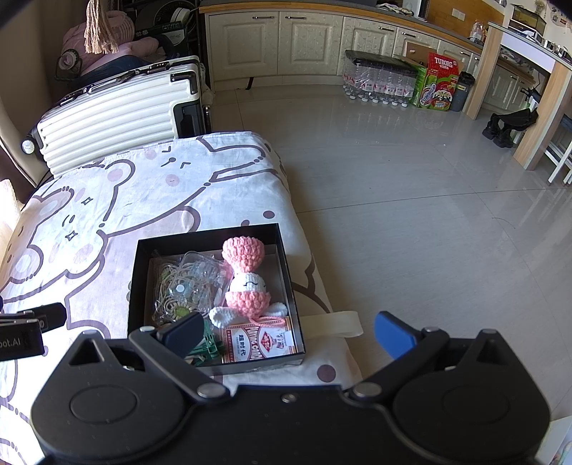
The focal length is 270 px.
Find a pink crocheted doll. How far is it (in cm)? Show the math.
Location: (247, 296)
Endpoints: (245, 236), (248, 320)
Size in pixels = sqrt((248 - 245)^2 + (320 - 236)^2) = 84 px
Real size: about 9.8 cm
Distance from the camera = focal length * real size / size in pixels = 270 * 9.8 / 84 = 31.5 cm
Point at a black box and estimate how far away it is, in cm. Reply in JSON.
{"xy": [272, 270], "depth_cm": 34.5}
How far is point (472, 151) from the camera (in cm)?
99.3
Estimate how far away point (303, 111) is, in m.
1.041
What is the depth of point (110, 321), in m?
0.303
